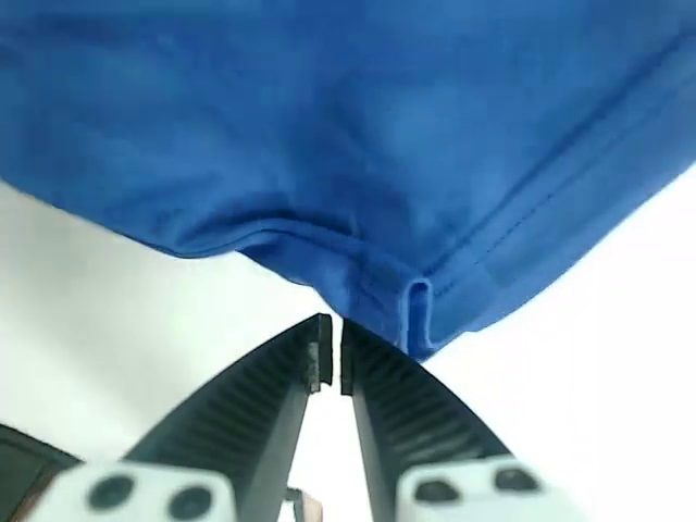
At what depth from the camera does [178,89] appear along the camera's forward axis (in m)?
0.137

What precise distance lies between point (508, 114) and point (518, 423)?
0.467ft

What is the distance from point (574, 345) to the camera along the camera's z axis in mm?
190

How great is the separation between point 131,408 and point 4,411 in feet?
0.254

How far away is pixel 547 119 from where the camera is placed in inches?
5.50

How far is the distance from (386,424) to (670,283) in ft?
0.427

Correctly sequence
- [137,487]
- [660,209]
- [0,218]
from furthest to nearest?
[0,218] → [660,209] → [137,487]

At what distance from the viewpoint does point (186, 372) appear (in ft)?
0.741

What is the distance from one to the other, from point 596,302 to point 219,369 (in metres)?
0.159

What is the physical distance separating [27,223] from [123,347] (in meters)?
0.066

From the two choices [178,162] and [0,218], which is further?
[0,218]

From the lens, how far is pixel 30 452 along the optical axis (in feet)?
0.856

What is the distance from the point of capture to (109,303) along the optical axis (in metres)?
0.206

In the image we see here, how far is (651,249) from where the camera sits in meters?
0.162

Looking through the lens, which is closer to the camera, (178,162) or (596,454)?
(178,162)

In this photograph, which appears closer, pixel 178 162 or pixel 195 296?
pixel 178 162

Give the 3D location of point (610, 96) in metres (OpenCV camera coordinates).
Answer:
(0.069, -0.046, 0.136)

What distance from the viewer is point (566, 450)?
0.227 m

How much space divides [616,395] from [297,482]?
0.165m

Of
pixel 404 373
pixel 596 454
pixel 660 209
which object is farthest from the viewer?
pixel 596 454

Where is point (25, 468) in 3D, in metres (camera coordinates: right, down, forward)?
(-0.177, 0.109, 0.258)

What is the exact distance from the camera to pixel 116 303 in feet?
0.675

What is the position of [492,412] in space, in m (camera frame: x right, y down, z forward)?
(0.059, 0.067, 0.217)
